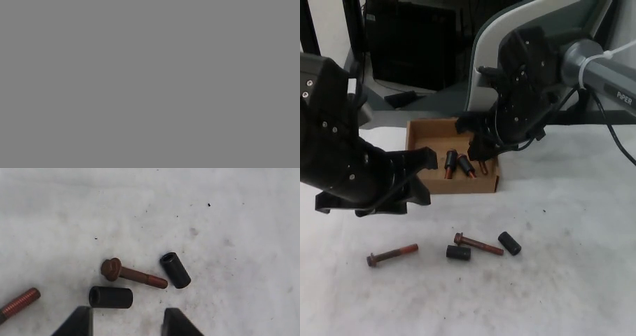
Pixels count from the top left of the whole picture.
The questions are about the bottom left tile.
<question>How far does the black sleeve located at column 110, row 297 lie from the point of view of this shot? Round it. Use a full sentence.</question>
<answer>The black sleeve located at column 110, row 297 has a depth from the camera of 23 centimeters.</answer>
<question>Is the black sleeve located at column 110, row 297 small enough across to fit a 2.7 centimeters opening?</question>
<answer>Yes</answer>
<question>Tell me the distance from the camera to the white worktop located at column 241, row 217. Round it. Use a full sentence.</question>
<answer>The white worktop located at column 241, row 217 lies at roughly 36 centimeters from the camera.</answer>
